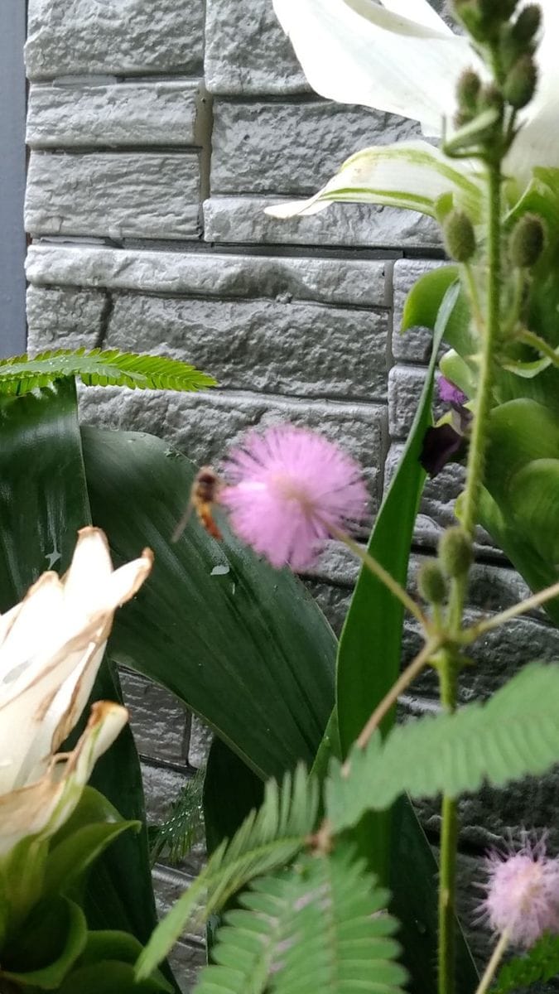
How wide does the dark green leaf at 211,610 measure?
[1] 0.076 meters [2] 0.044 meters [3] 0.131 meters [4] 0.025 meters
[1]
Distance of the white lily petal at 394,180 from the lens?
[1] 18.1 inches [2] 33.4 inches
[1]
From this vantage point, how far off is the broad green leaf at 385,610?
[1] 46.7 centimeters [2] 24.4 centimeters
[1]
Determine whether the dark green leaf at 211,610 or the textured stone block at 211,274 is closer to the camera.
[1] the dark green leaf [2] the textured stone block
[1]
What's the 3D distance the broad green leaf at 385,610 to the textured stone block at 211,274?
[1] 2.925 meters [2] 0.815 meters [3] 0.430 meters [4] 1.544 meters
[3]
